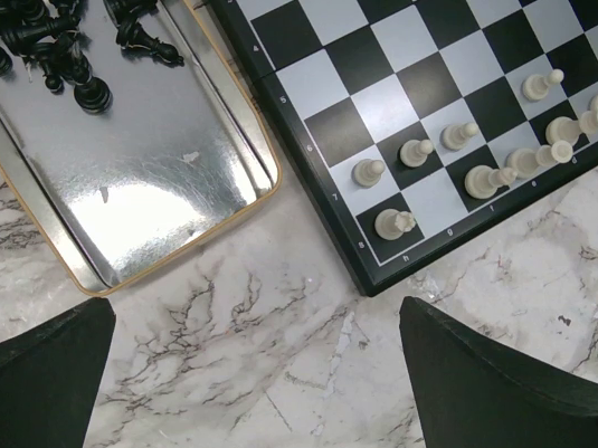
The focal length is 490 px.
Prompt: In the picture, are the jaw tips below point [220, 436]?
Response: No.

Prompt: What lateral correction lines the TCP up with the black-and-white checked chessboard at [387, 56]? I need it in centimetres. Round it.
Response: My estimate is 7 cm right.

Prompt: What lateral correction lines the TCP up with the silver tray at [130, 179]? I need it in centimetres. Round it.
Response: My estimate is 8 cm left.

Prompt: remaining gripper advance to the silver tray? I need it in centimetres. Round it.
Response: Still 13 cm.

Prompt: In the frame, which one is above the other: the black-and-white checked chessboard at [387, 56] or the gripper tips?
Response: In the frame, the black-and-white checked chessboard at [387, 56] is above the gripper tips.

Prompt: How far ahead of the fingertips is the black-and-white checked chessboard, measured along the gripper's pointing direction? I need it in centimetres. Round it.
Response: Close to 19 cm.

